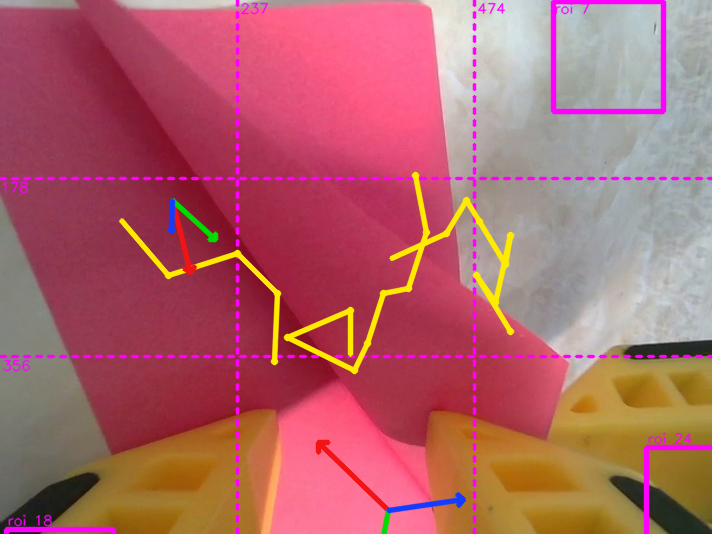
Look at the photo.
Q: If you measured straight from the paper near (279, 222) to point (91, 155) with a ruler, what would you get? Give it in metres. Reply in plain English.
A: Going straight from the paper near (279, 222) to point (91, 155) covers 0.031 metres.
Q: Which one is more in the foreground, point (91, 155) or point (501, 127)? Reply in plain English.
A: Weighing point (91, 155) against point (501, 127) for camera distance, the nearer is point (91, 155).
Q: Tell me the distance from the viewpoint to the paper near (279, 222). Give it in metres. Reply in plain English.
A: The depth of the paper near (279, 222) is 0.080 metres.
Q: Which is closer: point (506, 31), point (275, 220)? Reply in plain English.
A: The nearer to the camera, of point (506, 31) and point (275, 220), is point (275, 220).
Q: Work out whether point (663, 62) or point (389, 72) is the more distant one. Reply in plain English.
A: Comparing how far point (663, 62) and point (389, 72) are from the camera, the farther is point (663, 62).
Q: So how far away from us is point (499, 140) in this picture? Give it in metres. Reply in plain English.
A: The camera is separated from point (499, 140) by 0.131 metres.
